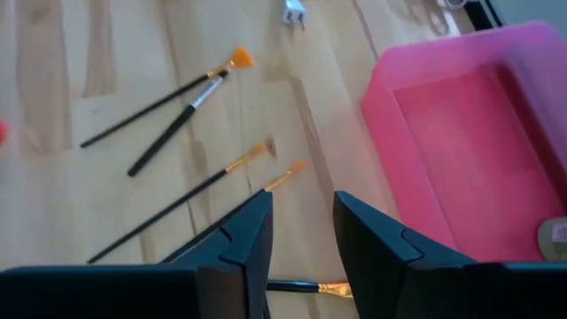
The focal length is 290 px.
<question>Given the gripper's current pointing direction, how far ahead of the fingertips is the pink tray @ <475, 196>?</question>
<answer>Around 6 inches to go.</answer>
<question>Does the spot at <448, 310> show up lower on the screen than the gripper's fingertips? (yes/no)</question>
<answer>Yes.</answer>
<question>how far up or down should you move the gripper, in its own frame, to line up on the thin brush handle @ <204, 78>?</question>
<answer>It's 1 inch up.</answer>
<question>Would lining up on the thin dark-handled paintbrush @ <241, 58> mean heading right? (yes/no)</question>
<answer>no</answer>
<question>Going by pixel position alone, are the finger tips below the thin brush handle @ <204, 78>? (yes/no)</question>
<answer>Yes.</answer>
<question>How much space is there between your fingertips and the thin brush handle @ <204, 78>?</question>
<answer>Roughly 9 inches.</answer>
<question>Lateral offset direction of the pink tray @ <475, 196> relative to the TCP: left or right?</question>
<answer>The pink tray @ <475, 196>? right.</answer>
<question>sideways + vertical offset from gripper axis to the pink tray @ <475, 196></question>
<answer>The gripper should go 7 inches right and 3 inches down.</answer>
